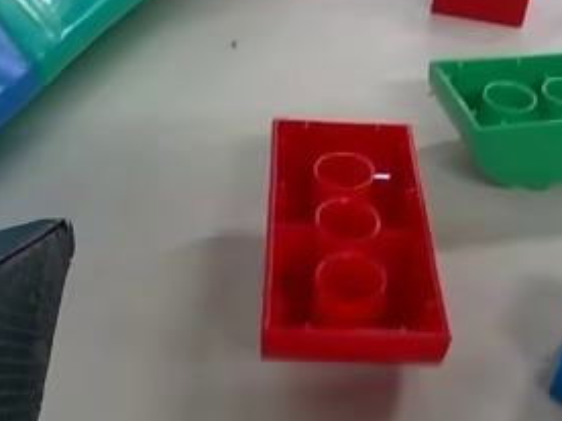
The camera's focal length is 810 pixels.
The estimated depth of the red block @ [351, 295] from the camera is 15.0 cm.
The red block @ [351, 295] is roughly 3.1 cm across.
